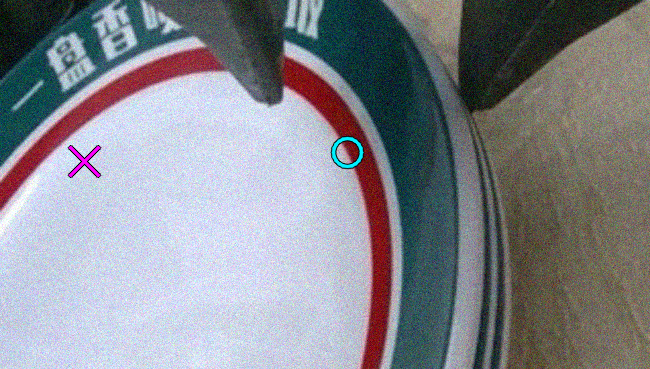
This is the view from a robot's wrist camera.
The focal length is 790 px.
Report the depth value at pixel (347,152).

6.7 inches.

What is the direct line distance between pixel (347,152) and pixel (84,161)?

3.5 inches.

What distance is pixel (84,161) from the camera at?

8.7 inches.

